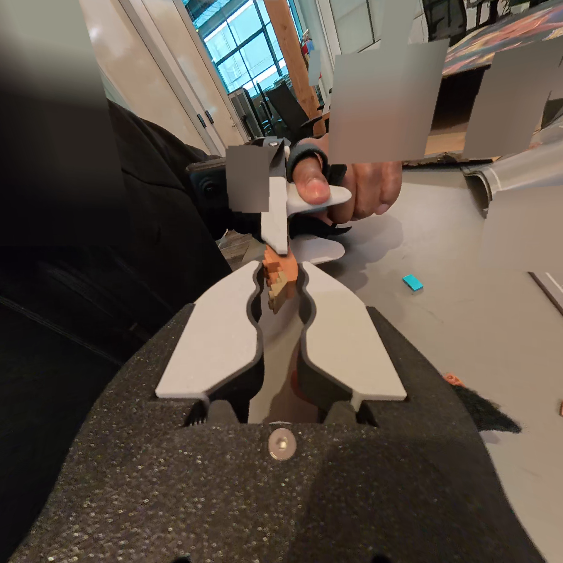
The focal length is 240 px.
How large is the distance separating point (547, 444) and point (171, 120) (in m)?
3.363

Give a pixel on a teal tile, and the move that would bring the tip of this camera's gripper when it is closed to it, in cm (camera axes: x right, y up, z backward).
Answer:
(412, 282), offset (11.0, -1.0, -5.5)

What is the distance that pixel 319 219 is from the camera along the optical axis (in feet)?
0.701

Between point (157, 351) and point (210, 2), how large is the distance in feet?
19.541

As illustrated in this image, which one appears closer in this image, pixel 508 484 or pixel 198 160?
pixel 508 484

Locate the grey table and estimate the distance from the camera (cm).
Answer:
(456, 320), 16.6 cm

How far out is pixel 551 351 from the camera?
13.1cm

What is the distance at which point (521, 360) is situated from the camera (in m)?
0.134

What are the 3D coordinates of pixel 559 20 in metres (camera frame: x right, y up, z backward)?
(0.339, 0.319, -0.289)

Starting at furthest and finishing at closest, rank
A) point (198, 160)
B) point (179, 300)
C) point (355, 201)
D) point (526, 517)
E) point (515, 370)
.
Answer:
point (198, 160) > point (179, 300) > point (355, 201) > point (515, 370) > point (526, 517)

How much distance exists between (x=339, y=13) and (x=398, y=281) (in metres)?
6.927

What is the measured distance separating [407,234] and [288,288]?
0.618 feet

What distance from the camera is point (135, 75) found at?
7.436ft

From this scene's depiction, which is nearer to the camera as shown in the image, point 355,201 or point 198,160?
point 355,201

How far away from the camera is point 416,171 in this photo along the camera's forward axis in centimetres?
33.7

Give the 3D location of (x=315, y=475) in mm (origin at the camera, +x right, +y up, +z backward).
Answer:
(7, -37, -45)

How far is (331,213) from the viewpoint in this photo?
204 mm

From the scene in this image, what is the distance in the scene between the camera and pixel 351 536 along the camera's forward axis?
0.039 m

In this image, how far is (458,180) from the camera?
0.278 meters
